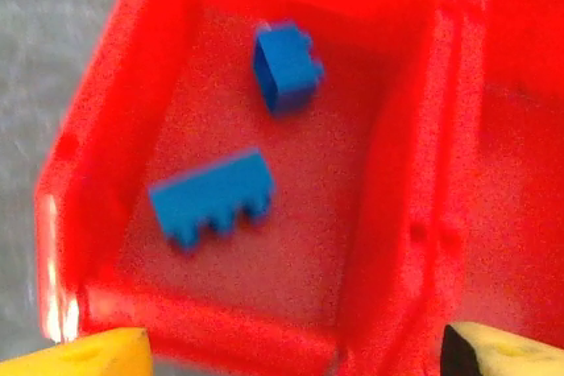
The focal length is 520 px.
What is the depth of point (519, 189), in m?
0.258
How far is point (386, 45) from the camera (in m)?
0.262
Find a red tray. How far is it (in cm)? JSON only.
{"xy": [496, 161], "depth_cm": 26.1}
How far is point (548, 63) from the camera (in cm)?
25.1
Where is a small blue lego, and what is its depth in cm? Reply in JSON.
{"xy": [206, 197], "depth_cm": 20.5}
